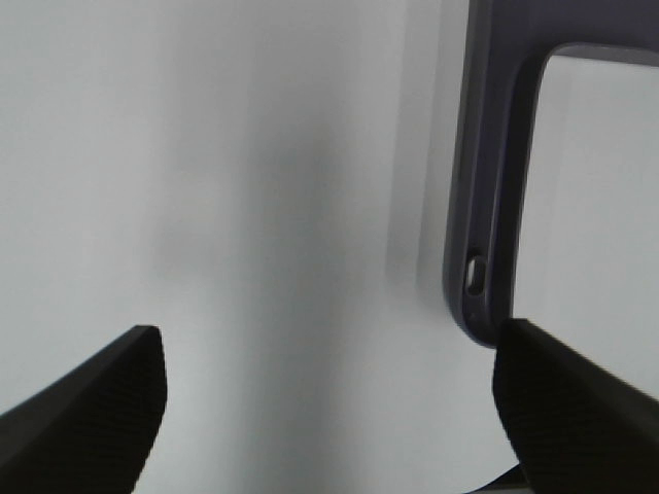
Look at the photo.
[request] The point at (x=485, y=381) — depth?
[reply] 25.9 cm
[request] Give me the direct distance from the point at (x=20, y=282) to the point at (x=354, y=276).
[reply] 14.3 cm
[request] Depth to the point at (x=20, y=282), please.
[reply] 21.2 cm
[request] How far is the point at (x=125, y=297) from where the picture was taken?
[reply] 22.1 cm
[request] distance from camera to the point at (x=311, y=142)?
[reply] 23.4 cm
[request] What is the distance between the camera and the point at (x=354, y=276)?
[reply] 24.2 cm
